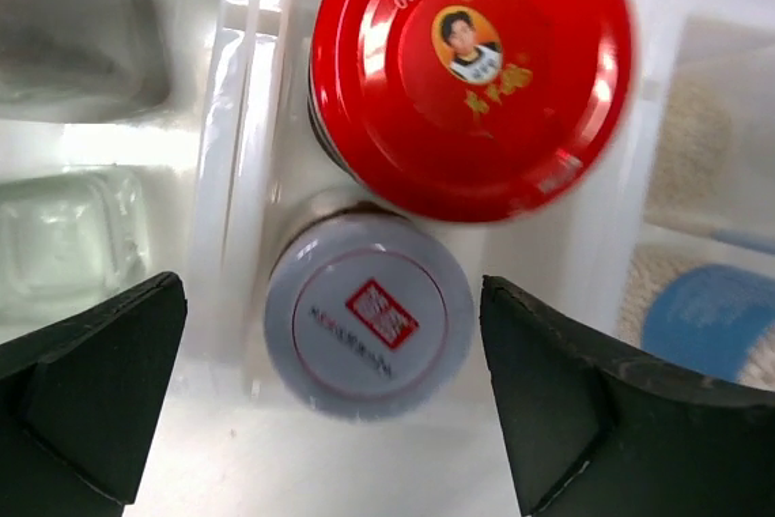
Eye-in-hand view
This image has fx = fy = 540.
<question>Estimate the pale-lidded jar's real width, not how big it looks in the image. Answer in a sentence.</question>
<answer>Width-wise, the pale-lidded jar comes in at 59 millimeters.</answer>
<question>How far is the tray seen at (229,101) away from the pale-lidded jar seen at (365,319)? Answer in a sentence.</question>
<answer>The estimated distance from the pale-lidded jar to the tray is 75 millimeters.</answer>
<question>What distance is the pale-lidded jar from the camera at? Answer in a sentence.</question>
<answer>The pale-lidded jar sits 150 millimeters from the camera.</answer>
